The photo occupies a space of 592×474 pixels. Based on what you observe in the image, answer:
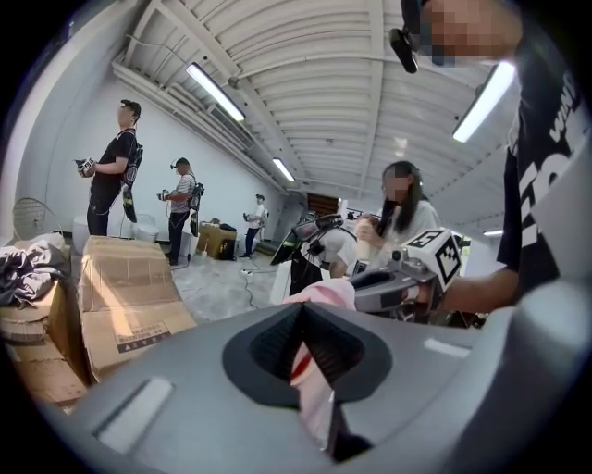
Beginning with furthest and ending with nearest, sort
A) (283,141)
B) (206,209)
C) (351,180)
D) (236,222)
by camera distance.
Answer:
(236,222) > (351,180) > (206,209) > (283,141)

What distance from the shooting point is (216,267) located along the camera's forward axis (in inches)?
90.03

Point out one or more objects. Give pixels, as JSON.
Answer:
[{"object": "pink cloth", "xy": [313, 390]}]

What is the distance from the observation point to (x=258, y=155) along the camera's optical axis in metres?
3.318

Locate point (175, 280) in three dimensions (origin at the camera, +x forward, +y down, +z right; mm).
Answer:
(1355, 561, -1551)

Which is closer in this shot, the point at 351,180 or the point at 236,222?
the point at 351,180

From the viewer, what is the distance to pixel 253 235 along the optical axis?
3.341m

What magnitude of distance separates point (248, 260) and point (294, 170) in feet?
9.040

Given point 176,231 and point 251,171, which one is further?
point 251,171

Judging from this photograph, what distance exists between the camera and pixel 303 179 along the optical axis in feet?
12.740

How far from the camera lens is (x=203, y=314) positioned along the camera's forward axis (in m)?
1.101

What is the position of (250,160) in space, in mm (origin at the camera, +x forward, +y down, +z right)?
(3108, -1891, -1217)

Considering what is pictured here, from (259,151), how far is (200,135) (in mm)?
1421

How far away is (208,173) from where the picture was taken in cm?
268.6

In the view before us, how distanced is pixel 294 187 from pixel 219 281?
3700mm

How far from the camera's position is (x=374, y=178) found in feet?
9.630

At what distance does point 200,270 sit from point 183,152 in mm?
2303

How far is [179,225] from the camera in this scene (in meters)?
1.715
